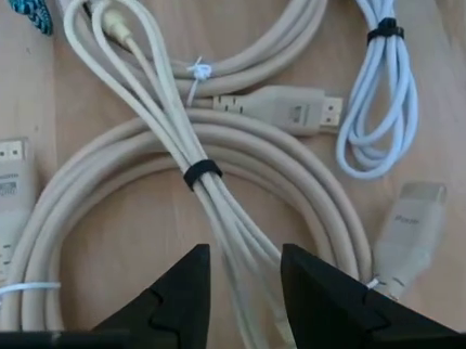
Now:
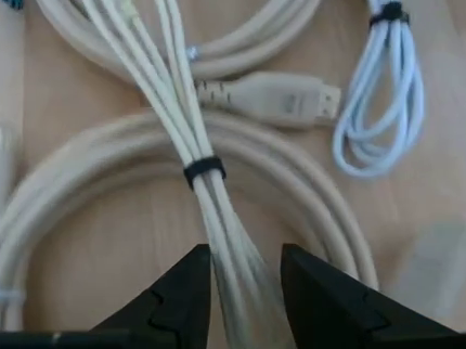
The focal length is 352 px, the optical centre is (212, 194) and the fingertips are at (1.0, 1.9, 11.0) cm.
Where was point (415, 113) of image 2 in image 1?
[410, 118]
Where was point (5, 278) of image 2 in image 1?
[41, 272]
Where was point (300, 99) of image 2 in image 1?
[305, 109]
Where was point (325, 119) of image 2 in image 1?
[329, 127]
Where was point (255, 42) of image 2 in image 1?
[262, 60]
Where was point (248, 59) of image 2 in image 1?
[257, 75]
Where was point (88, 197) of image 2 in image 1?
[108, 192]
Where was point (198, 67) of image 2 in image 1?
[214, 84]
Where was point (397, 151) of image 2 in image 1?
[395, 153]
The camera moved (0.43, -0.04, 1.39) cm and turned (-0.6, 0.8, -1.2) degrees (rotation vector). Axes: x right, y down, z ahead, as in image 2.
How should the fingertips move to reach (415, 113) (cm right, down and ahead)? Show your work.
In image 1: (410, 118)
Lens distortion: small
Corrected for the turn = (410, 118) rotated by (0.6, -0.8, 1.2) degrees = (406, 119)
Shift in x = 406 - 415 = -9 px, too small to triangulate
Estimated depth ~ 12.2 cm
Right of the camera = (x - centre x) * depth / focal length = (415 - 212) * 12.2 / 352 = 7.0 cm
Down from the camera = (y - centre y) * depth / focal length = (113 - 194) * 12.2 / 352 = -2.8 cm
Offset = (right, down, depth) - fingertips = (7.0, -2.8, 12.2) - (1.0, 1.9, 11.0) = (6.0, -4.7, 1.2) cm
Between the fingers? no
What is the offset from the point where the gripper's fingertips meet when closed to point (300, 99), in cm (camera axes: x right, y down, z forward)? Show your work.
In image 1: (305, 109)
Lens distortion: small
Corrected for the turn = (305, 109) rotated by (0.6, -0.8, 1.2) degrees = (302, 107)
Shift in y = 107 - 99 = 8 px, too small to triangulate
Estimated depth ~ 12.7 cm
Right of the camera = (x - centre x) * depth / focal length = (300 - 212) * 12.7 / 352 = 3.2 cm
Down from the camera = (y - centre y) * depth / focal length = (99 - 194) * 12.7 / 352 = -3.4 cm
Offset = (right, down, depth) - fingertips = (3.2, -3.4, 12.7) - (1.0, 1.9, 11.0) = (2.2, -5.3, 1.7) cm
Between the fingers? no
